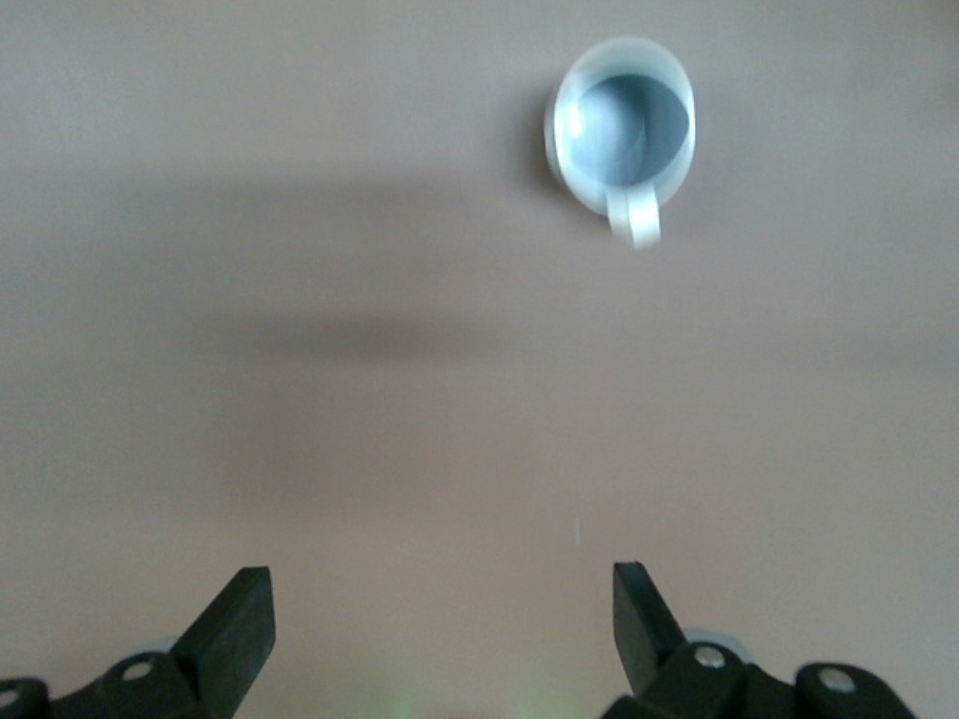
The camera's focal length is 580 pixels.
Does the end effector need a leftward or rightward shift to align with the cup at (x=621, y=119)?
right

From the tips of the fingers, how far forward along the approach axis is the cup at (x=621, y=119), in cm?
25.8

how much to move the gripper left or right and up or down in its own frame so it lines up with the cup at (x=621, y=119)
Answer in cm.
right by 10.8 / up by 19.9

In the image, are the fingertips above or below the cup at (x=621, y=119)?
below

